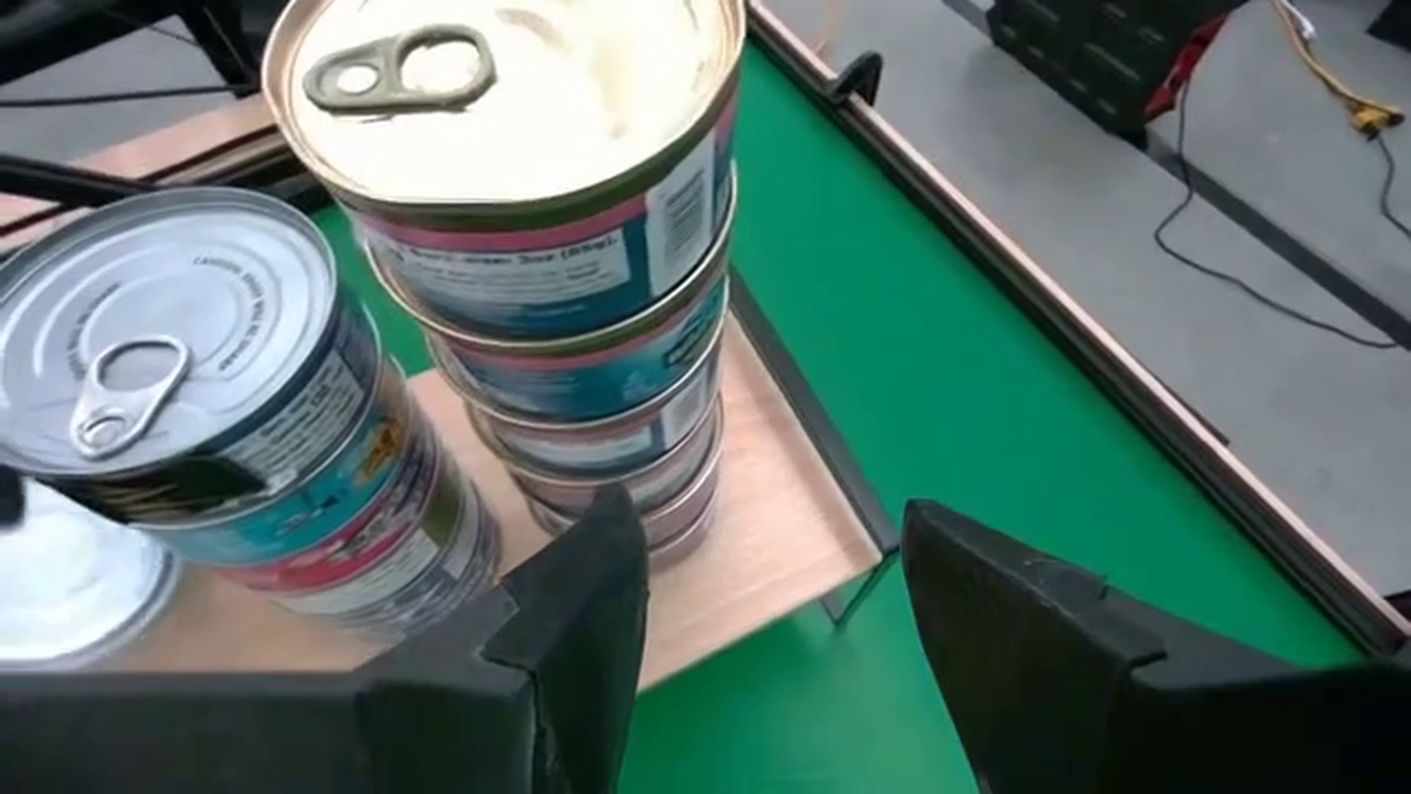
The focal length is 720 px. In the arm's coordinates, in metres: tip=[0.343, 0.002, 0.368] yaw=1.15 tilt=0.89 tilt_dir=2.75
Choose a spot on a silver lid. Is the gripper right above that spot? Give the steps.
Silver lid: at (84, 570)
Spot straight below the gripper: (755, 746)
Error right in the image ≈ -0.261 m
Error up in the image ≈ 0.041 m
Image right, in the arm's axes = (cos(yaw), sin(yaw)) = (cos(1.15), sin(1.15)) = (0.408, 0.913)
Image up, in the arm's axes = (-sin(yaw), cos(yaw)) = (-0.913, 0.408)
Move = error right * image right + error up * image up = -0.261 * (0.408, 0.913) + 0.041 * (-0.913, 0.408) = (-0.144, -0.222) m
Goal = tip + move = (0.343, 0.002) + (-0.144, -0.222) = (0.199, -0.220) m
Distance to move = sqrt((-0.144)^2 + (-0.222)^2) = 0.265 m
Lined up (within 0.02 m)? 0.265 >= 0.02, so no
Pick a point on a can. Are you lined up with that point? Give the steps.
Can: at (188, 367)
Spot straight below the gripper: (755, 746)
Error right in the image ≈ -0.137 m
Error up in the image ≈ 0.051 m
Image right, in the arm's axes = (cos(yaw), sin(yaw)) = (cos(1.15), sin(1.15)) = (0.408, 0.913)
Image up, in the arm's axes = (-sin(yaw), cos(yaw)) = (-0.913, 0.408)
Move = error right * image right + error up * image up = -0.137 * (0.408, 0.913) + 0.051 * (-0.913, 0.408) = (-0.102, -0.104) m
Goal = tip + move = (0.343, 0.002) + (-0.102, -0.104) = (0.241, -0.102) m
Distance to move = sqrt((-0.102)^2 + (-0.104)^2) = 0.146 m
Lined up (within 0.02 m)? 0.146 >= 0.02, so no
